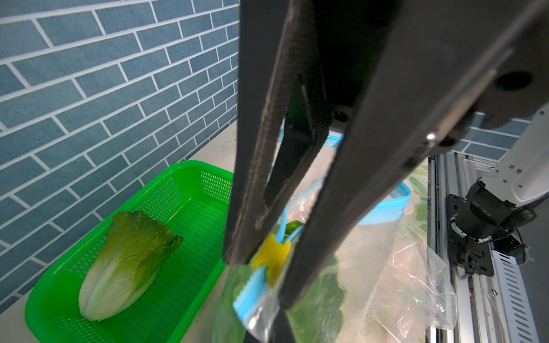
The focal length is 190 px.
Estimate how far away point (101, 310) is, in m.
0.316
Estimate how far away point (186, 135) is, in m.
0.624
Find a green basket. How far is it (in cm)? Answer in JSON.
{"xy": [184, 164], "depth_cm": 47.9}
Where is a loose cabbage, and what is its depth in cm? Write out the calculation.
Pixel: (127, 261)
Edge pixels: (99, 251), (147, 288)
Span in pixels = sqrt((147 - 99)^2 + (288 - 251)^2) = 61 px
Physical span: about 10.3 cm
Distance from the camera = focal length * physical span / span in pixels = 190 * 10.3 / 61 = 32.1 cm
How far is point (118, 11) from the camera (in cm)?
38.0
